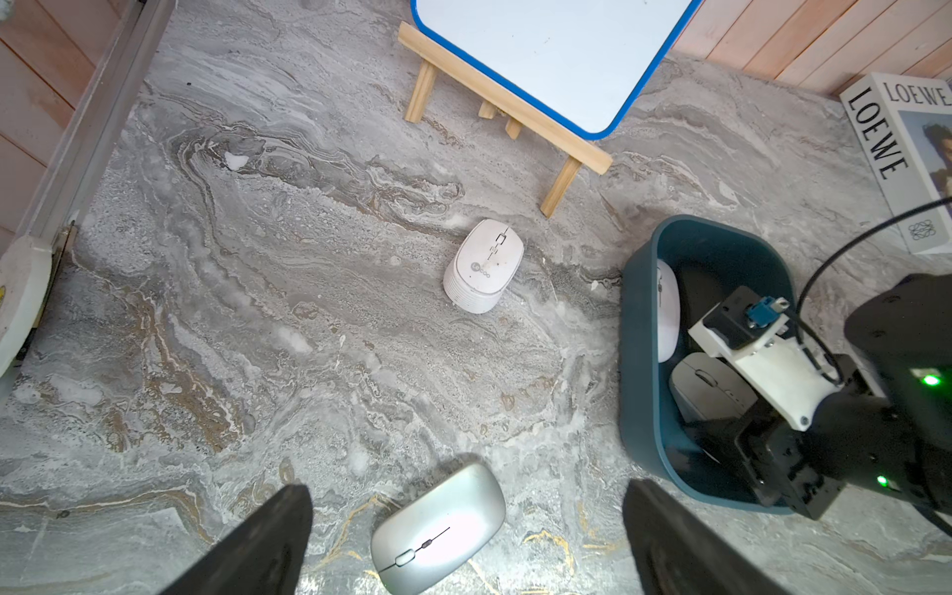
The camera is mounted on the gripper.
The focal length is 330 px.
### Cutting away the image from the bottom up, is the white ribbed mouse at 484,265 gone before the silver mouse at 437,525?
no

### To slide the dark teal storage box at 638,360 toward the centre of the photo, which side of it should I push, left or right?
right

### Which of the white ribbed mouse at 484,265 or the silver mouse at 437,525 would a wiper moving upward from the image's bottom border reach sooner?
the silver mouse

